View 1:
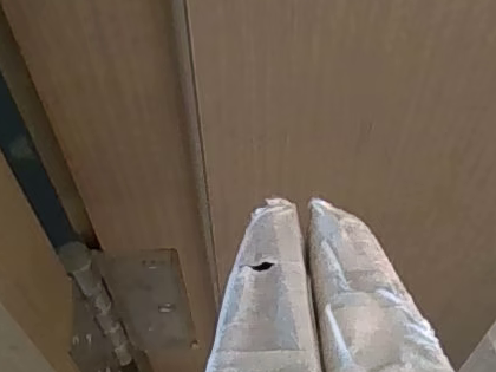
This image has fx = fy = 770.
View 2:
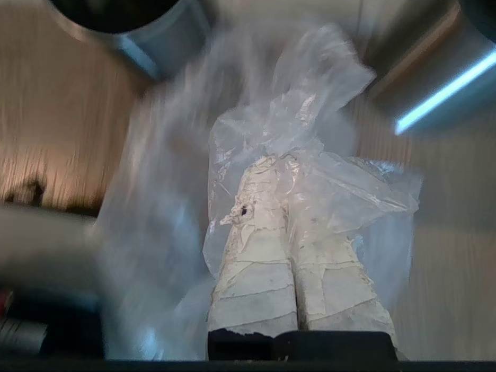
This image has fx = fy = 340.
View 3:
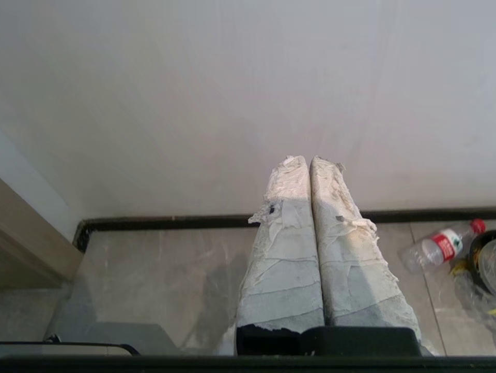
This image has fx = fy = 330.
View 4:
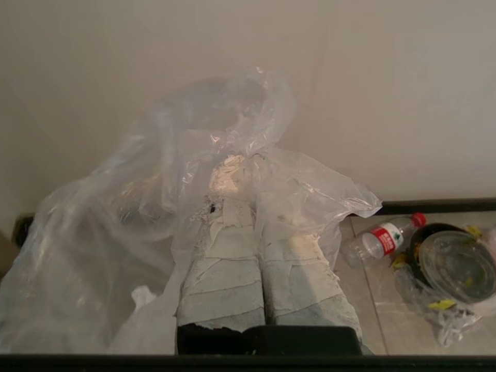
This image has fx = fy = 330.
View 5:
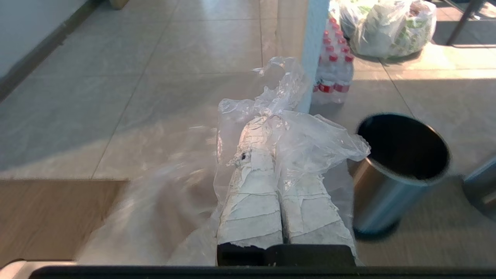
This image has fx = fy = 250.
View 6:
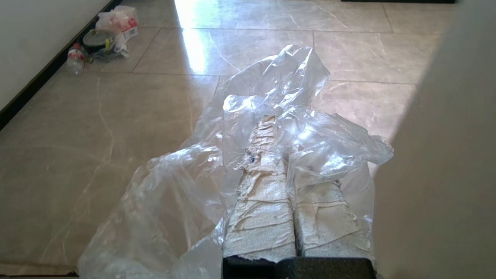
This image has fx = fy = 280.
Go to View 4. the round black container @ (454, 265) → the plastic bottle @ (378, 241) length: 15 cm
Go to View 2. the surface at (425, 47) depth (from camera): 44 cm
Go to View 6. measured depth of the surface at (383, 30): 140 cm
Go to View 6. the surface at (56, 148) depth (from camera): 99 cm
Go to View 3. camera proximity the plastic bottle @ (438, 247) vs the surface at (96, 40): the surface at (96, 40)
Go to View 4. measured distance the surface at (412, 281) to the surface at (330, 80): 48 cm
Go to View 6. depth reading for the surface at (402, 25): 143 cm
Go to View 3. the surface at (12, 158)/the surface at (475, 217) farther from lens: the surface at (475, 217)
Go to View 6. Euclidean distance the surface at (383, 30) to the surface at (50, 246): 163 cm
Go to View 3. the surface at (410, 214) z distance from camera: 79 cm
